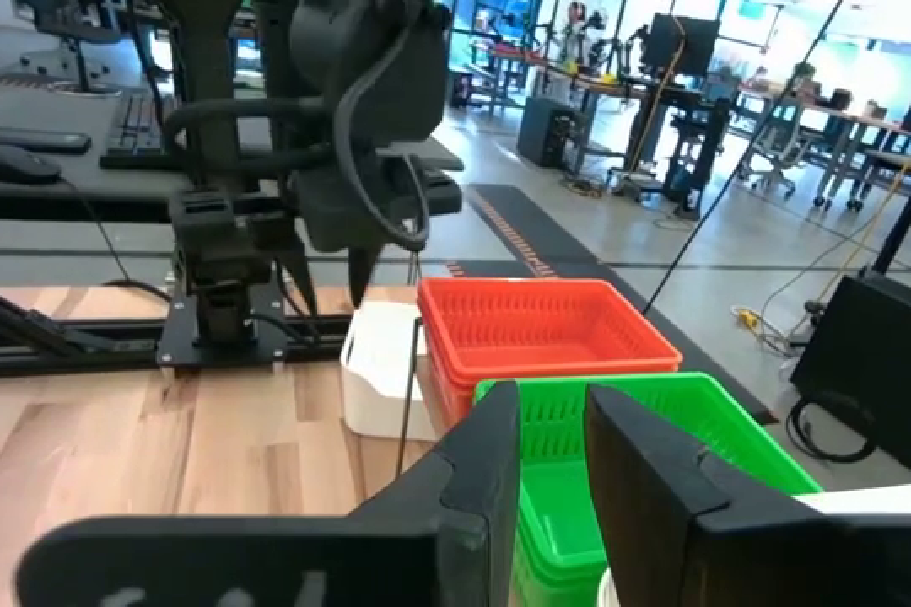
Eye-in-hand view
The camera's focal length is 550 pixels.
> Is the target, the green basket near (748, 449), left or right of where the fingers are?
Right, that's it.
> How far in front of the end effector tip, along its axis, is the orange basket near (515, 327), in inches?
Roughly 11.9 inches.
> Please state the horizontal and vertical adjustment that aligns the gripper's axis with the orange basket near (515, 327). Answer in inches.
Shift 0.2 inches left and 4.4 inches down.
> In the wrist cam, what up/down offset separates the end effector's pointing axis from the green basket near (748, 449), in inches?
Nudge it 4.8 inches down.
